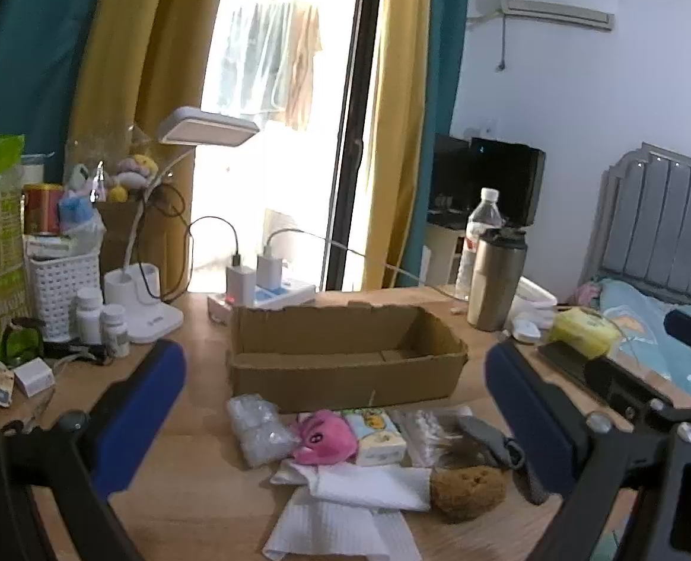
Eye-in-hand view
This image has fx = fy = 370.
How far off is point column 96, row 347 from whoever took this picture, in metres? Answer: roughly 0.366 m
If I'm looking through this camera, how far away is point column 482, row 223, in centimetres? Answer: roughly 66.2 cm
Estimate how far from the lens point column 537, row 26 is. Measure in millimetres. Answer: roughly 1721 mm
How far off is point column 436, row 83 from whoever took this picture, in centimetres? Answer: roughly 121.1 cm
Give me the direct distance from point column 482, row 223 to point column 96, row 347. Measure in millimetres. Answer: roughly 669 mm
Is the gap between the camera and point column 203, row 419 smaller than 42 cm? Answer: yes
